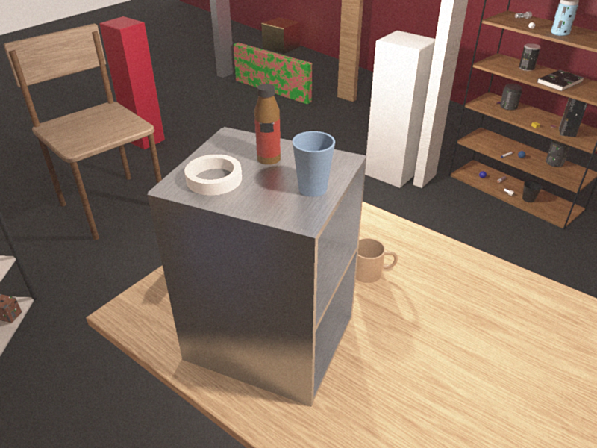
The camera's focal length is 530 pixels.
Prompt: Distance of the mug at x=374, y=265 relative to the bottle at x=267, y=125?
Response: 0.56 m

Prompt: Distance of the spot at x=353, y=287 relative to the cup at x=313, y=161?
Response: 0.46 m

Prompt: Distance of the spot at x=367, y=268 relative to the spot at x=530, y=219?
Response: 1.66 m

Prompt: Distance of the spot at x=315, y=242 relative to the spot at x=342, y=195?
Response: 0.13 m

Prompt: Distance of the spot at x=351, y=334 relative to the spot at x=94, y=213?
Response: 1.91 m

Prompt: Which of the mug at x=374, y=265 or the bottle at x=267, y=125 is the shorter distance from the camera?
Response: the bottle

